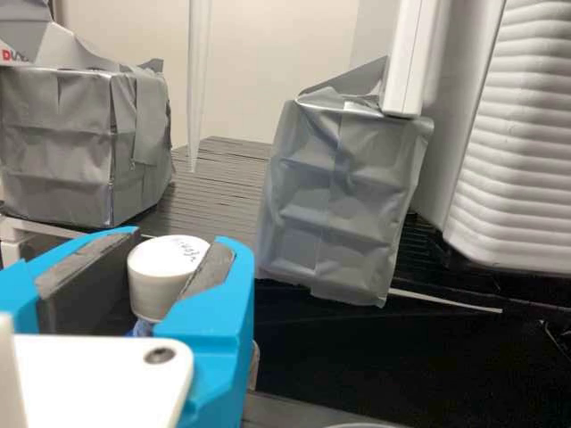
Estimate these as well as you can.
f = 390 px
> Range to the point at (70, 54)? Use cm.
31.3 cm.
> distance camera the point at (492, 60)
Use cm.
21.2 cm.
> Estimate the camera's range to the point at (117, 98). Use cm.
27.5 cm.
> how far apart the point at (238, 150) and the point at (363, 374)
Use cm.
42.2 cm.
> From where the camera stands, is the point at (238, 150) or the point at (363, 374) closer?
The point at (363, 374).
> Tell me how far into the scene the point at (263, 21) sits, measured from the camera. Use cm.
73.1 cm.
